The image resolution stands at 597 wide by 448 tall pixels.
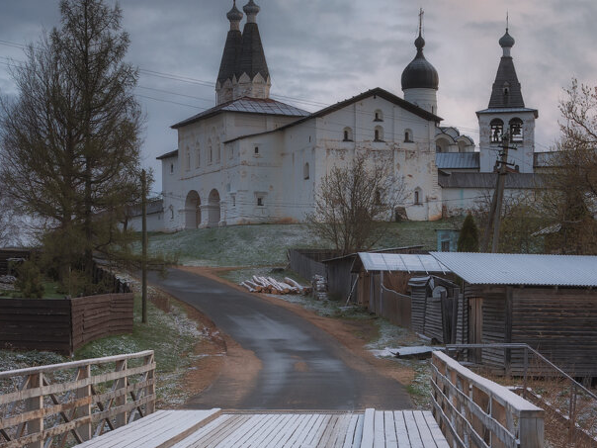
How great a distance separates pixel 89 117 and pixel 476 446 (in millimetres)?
25103

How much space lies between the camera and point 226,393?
2040 centimetres

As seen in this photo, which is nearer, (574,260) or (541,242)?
(574,260)

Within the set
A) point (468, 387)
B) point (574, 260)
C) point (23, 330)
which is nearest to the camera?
point (468, 387)

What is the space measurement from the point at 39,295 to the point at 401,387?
34.1 feet

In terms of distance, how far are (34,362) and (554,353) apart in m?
13.0

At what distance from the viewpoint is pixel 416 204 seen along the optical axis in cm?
7737

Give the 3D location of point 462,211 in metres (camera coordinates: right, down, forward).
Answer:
(13.56, -1.07, 77.78)

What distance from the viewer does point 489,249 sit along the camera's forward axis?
33313mm

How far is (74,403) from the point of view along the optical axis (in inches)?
408

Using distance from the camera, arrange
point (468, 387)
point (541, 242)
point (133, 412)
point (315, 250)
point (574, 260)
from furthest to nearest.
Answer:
point (315, 250) → point (541, 242) → point (574, 260) → point (133, 412) → point (468, 387)

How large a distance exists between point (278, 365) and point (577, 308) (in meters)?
8.02

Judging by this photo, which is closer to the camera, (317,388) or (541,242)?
(317,388)

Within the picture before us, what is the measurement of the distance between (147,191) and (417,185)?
47.6 meters

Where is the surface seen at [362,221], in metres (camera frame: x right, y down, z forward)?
(3.16, -0.15, 46.46)

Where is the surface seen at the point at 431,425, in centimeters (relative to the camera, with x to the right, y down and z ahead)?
(166, 251, 1172)

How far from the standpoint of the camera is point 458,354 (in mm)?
26026

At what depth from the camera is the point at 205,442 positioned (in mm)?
10769

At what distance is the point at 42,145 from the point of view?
29931 mm

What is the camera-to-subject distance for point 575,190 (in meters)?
33.0

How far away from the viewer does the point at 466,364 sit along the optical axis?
24.0 meters

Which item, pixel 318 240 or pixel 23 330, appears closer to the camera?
pixel 23 330

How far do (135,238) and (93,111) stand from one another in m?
4.52
